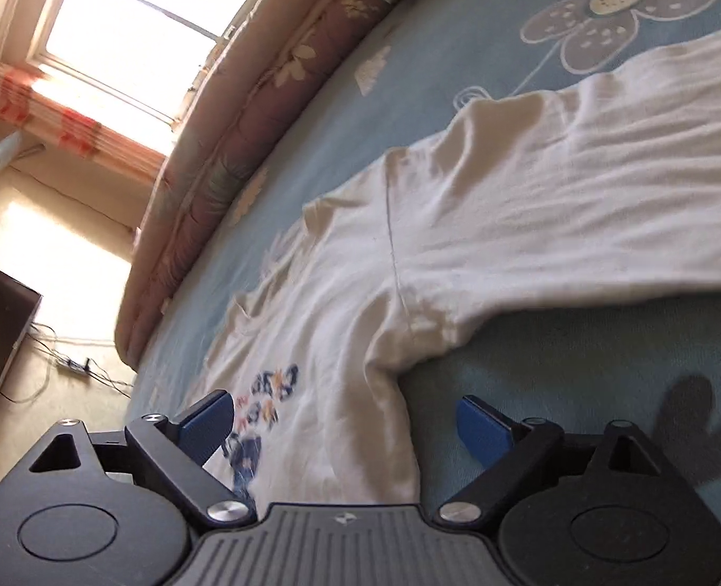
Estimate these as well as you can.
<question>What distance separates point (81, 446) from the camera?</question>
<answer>65 mm</answer>
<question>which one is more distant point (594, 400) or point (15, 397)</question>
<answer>point (15, 397)</answer>
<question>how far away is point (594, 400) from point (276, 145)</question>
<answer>826 mm</answer>
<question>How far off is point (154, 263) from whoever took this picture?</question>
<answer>1106 mm</answer>
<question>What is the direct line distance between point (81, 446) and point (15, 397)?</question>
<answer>2157 mm</answer>
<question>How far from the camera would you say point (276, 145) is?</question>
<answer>805 mm</answer>
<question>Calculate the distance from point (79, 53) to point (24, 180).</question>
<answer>990 mm</answer>
